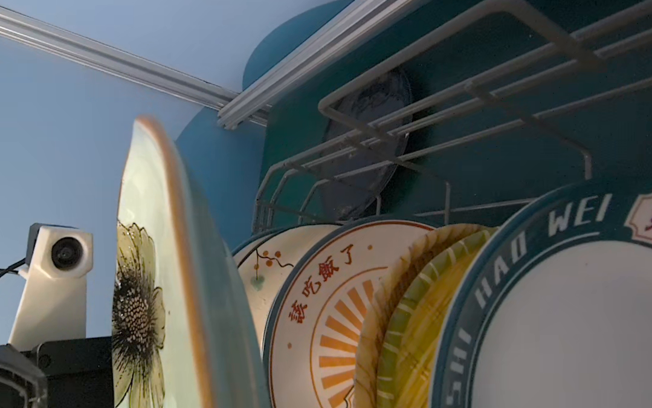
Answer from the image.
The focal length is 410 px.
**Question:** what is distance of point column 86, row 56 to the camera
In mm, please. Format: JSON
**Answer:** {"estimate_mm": 665}

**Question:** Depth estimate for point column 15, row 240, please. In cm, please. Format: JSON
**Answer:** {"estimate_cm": 58.2}

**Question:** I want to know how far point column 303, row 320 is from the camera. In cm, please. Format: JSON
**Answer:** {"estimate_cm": 28.9}

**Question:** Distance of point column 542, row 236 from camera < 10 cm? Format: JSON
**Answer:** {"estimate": false}

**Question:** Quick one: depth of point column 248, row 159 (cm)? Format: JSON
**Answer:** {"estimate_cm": 85.4}

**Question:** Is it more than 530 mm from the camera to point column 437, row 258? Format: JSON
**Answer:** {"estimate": false}

